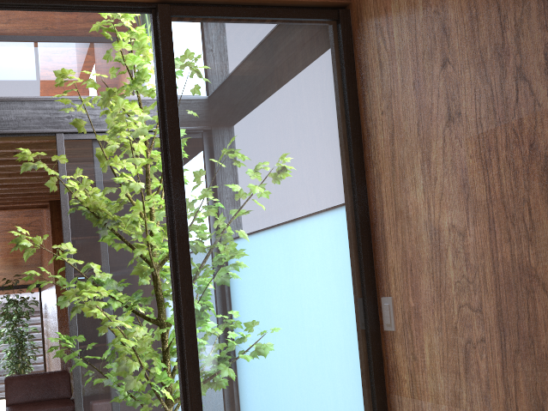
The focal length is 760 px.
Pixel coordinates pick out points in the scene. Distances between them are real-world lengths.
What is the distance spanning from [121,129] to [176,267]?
77 centimetres

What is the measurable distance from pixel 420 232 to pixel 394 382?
60 cm

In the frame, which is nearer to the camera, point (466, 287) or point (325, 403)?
point (466, 287)

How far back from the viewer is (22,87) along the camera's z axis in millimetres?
4633

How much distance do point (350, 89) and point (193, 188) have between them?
2.45ft

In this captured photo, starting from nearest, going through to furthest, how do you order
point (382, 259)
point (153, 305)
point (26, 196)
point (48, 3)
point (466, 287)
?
1. point (466, 287)
2. point (48, 3)
3. point (382, 259)
4. point (153, 305)
5. point (26, 196)

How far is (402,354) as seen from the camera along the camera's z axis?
2.77m

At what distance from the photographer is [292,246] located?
2.86 m

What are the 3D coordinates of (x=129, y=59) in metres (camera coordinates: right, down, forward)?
(-0.69, -0.69, 3.62)

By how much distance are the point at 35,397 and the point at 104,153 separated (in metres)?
4.35

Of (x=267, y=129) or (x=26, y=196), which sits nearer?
(x=267, y=129)

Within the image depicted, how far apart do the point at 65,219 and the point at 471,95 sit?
295 cm

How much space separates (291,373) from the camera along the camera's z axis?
2.80m

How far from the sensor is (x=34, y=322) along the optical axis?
1044 centimetres

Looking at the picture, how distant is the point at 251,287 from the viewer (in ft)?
9.15

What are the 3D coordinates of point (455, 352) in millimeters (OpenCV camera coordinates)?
(581, 471, 2457)

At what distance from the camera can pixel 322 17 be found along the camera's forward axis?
3.03 metres

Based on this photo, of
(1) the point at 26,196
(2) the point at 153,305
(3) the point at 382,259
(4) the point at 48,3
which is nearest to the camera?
(4) the point at 48,3

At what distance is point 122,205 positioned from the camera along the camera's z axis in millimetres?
3697

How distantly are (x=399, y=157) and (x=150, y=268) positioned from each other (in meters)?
1.54

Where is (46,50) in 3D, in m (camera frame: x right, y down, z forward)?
(-1.42, -0.97, 4.71)

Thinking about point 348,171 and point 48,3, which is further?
point 348,171

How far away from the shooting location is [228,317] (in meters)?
2.74
